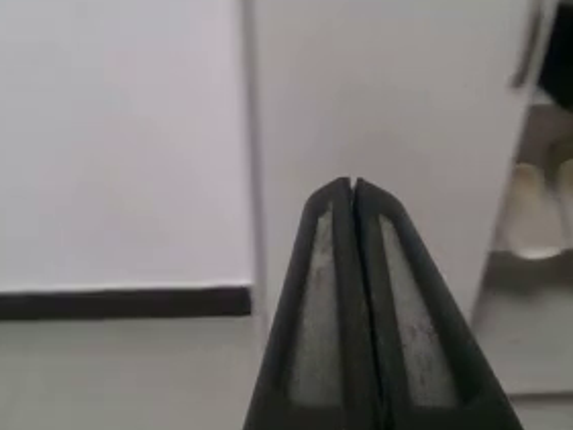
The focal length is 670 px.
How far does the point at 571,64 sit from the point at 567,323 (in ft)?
1.57

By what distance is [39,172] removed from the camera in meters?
1.02

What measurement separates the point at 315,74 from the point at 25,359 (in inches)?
32.89

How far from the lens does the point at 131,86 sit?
36.50 inches

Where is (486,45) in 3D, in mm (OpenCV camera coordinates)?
(175, -148, 587)

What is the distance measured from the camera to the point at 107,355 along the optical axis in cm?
116.8

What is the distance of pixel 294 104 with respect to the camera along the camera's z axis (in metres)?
0.61

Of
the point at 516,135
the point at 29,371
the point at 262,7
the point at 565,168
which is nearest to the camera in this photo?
the point at 262,7

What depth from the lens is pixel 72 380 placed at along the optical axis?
3.718 ft

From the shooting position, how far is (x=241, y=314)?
4.005 feet

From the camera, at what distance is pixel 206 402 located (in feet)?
3.63

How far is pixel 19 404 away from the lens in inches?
43.43

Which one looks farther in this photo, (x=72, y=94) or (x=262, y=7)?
(x=72, y=94)

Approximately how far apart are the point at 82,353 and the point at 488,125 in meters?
0.83

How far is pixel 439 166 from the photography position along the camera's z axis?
0.67 meters

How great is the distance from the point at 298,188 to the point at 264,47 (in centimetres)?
15.5

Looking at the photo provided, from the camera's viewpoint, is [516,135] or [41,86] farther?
[41,86]

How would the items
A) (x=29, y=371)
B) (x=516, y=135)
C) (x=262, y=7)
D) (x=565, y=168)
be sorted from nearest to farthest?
(x=262, y=7) → (x=516, y=135) → (x=565, y=168) → (x=29, y=371)

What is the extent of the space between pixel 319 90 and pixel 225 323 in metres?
0.70

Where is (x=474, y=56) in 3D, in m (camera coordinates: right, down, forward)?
(0.166, -0.141, 0.592)

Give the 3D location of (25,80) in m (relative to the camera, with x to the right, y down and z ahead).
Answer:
(-0.355, -0.183, 0.919)

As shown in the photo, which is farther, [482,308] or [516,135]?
[482,308]

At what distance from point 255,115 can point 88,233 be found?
594 millimetres
